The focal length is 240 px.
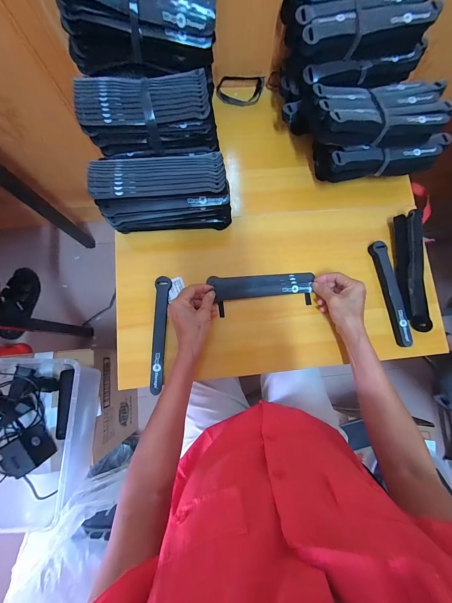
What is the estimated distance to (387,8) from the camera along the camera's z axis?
37.4 cm

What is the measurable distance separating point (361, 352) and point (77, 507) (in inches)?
31.73

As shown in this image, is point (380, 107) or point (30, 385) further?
point (30, 385)

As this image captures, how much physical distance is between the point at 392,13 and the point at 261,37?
213mm

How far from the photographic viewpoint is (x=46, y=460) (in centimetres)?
59.0

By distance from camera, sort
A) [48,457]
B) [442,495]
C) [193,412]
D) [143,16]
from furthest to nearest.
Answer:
[48,457] > [193,412] > [143,16] > [442,495]

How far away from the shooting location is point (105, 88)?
1.329 ft

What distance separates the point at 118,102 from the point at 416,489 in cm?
68.8

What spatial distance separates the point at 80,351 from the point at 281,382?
519 millimetres

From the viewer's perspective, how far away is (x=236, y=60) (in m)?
0.498

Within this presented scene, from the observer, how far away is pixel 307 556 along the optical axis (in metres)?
0.167

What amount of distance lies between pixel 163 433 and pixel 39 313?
0.879 meters

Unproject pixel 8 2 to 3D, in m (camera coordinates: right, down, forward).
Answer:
(-0.336, -0.467, 0.432)

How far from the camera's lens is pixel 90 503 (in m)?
0.669

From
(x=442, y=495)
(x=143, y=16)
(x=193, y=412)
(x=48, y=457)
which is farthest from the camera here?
(x=48, y=457)

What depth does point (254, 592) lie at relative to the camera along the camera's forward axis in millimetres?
156

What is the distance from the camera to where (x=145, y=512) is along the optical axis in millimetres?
283

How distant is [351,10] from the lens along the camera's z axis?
0.377 meters

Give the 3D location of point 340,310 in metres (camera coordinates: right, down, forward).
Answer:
(0.190, 0.017, 0.381)

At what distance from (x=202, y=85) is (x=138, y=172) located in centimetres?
17.2

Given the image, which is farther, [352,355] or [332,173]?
[332,173]

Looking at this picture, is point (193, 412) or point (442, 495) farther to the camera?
point (193, 412)

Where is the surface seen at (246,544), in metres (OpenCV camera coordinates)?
(0.017, 0.195, 0.185)
